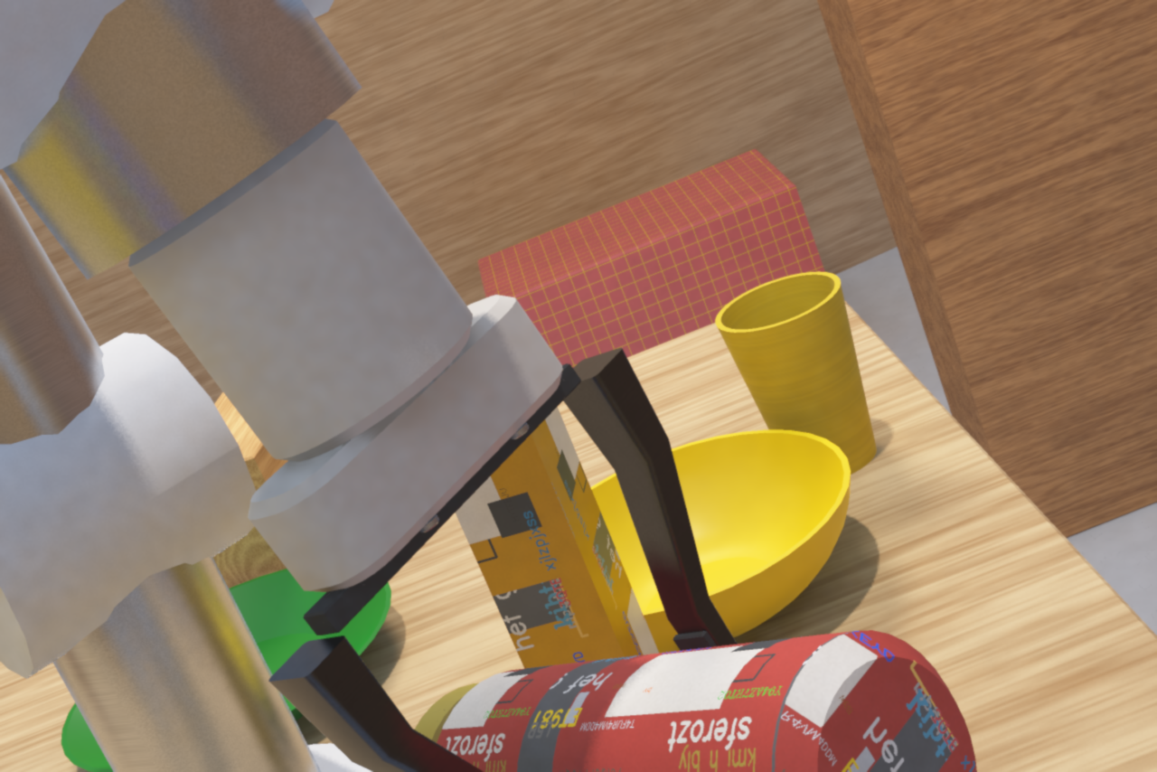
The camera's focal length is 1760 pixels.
> Depth reading at point (1038,196)? Tell me briefly.
Point (1038,196) sits about 2.37 m away.
> distance camera the cup at (802,361)
Tell me briefly.
0.87 m, roughly.
> At what distance from the camera does point (201,434) appear? Tell me briefly.
That's 0.65 m.
> Tell me how far into the scene point (490,570) sits, measured from the camera. Tell me briefly.
Somewhere near 0.66 m.
> Which object, point (1089,296) or point (718,554), has more distance to the camera? Tell me briefly.
That would be point (1089,296).
> Work out how far point (1102,56) is from the camera's viewpoint. Tell me briefly.
I'd estimate 2.31 m.
> Point (560,35) — depth? Tell me briefly.
3.59 m, roughly.
> Report the point-to-point distance between the cup at (802,361) and point (1089,296). Tell me briefly.
I get 1.67 m.
